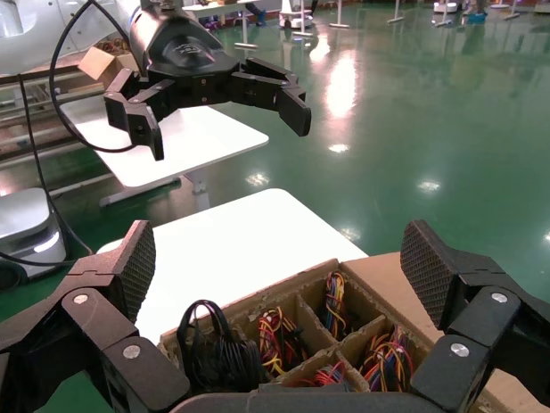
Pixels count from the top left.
Query: What is the distance between the camera and the white side table @ <227, 242>? I need it in metres.
Result: 0.96 m
Query: Between pixel <198, 139> and pixel <479, 112>, what's closest to the camera?
Result: Pixel <198, 139>
Query: What's the as-the-crow-flies distance from the white side table @ <227, 242> to pixel <198, 139>? I need it in metres.
Result: 0.68 m
Query: How far is pixel <342, 86> from me, looking through this camera? I need it in metres.
Result: 3.72 m
Query: Guess how far pixel <13, 269> is from the lens. I need it in metres.
Result: 1.62 m
Query: depth of pixel <512, 254>
I need it in metres.
Result: 1.80 m
Query: How far off is pixel <342, 86> from pixel <243, 355>? I need it in metres.
Result: 3.62 m
Query: how far between pixel <542, 104> and pixel <13, 269>
I need it in metres.
Result: 3.84 m
